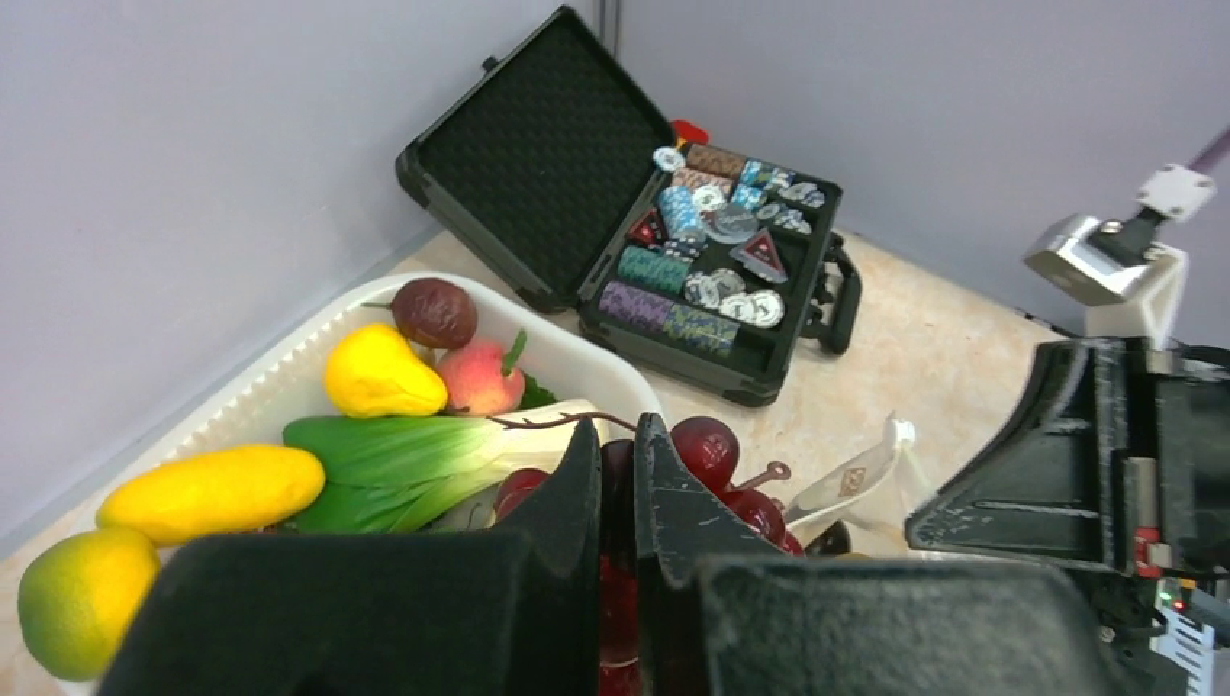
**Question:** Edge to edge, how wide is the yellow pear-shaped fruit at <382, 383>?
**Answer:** ~7.4 cm.

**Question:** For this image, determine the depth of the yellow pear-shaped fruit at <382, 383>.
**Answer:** ~45.5 cm.

